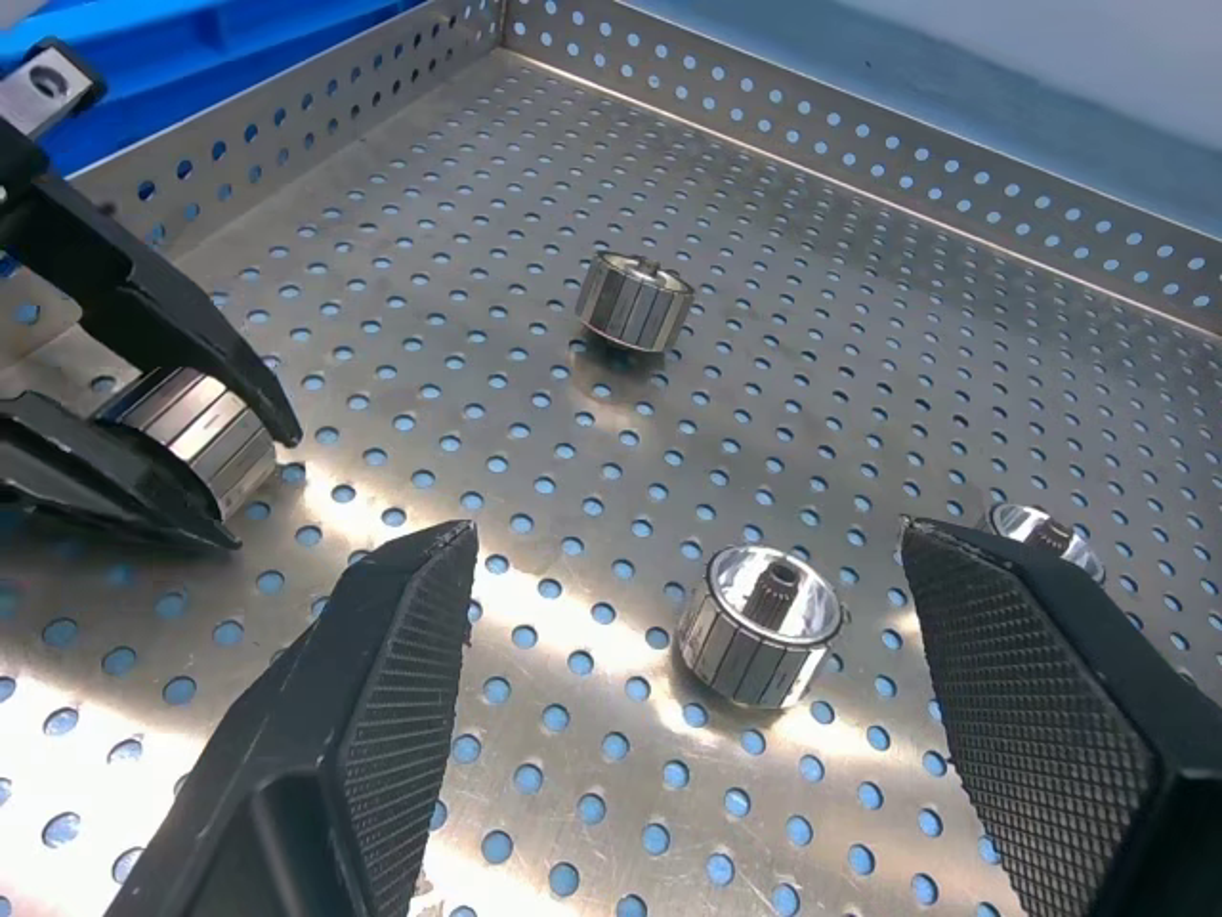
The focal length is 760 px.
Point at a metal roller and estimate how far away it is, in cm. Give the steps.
Position in the image: (634, 300)
Endpoints: (585, 284), (682, 320)
Apparent size = sqrt((682 - 585)**2 + (320 - 284)**2) = 103 px
Actual size ~ 3.5 cm
Distance = focal length * actual size / apparent size = 760 * 3.5 / 103 = 25.8 cm
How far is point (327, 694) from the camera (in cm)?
6.3
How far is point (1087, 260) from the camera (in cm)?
40.5
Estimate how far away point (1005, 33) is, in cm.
45.2
